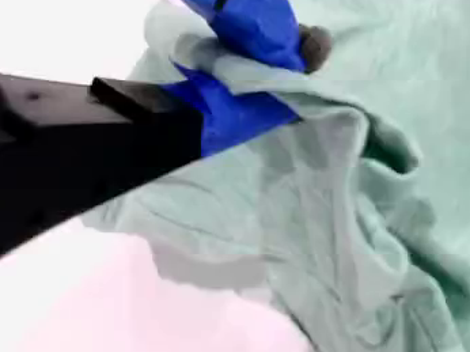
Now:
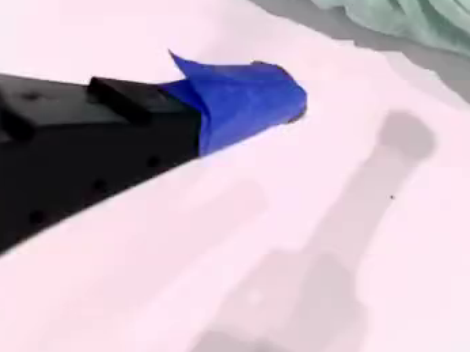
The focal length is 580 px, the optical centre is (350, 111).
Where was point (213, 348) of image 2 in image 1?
out of view
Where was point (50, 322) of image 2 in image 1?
out of view
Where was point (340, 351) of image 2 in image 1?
out of view
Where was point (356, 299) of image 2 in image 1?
out of view
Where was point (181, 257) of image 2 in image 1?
out of view
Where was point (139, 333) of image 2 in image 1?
out of view
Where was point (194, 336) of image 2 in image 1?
out of view
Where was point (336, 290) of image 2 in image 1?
out of view
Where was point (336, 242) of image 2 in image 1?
out of view
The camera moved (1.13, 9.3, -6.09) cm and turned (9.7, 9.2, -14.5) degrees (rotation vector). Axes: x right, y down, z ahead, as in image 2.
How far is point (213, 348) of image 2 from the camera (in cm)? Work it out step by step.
Match in image 1: out of view, so can't triangulate
Depth ≈ 14.4 cm
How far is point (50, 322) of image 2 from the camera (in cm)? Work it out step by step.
Match in image 1: out of view, so can't triangulate
Depth ≈ 16.4 cm
